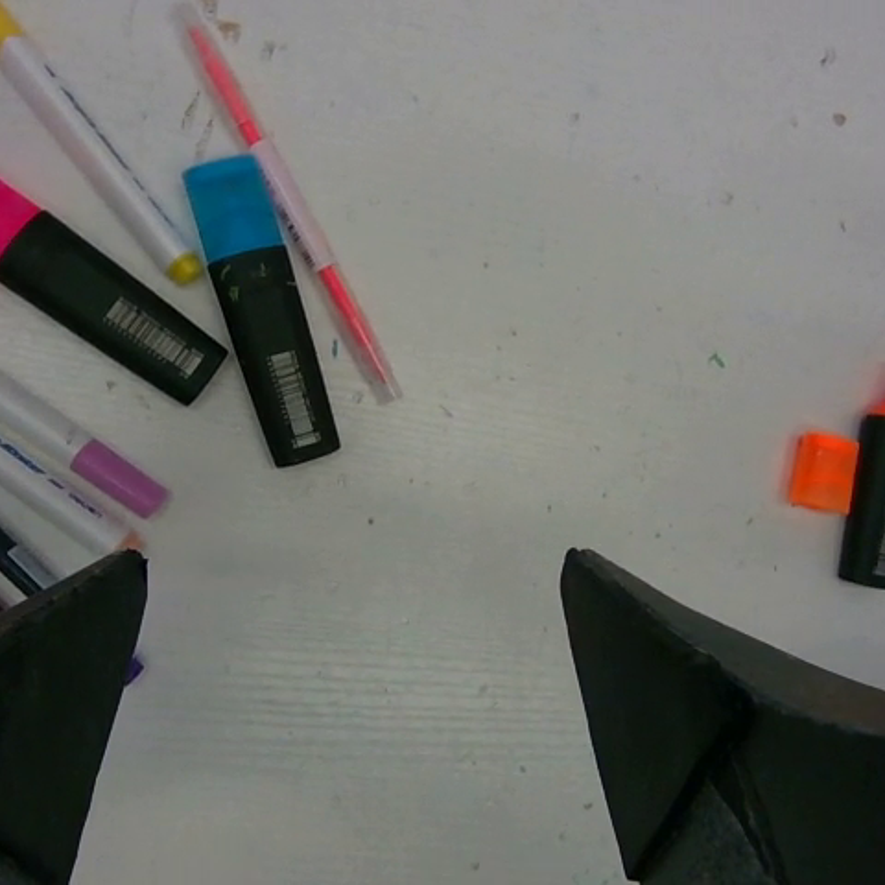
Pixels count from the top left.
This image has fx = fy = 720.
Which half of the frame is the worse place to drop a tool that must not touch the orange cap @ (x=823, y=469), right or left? right
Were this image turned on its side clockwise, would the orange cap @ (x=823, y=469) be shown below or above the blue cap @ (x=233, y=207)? below
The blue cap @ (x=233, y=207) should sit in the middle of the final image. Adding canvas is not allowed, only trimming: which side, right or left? right
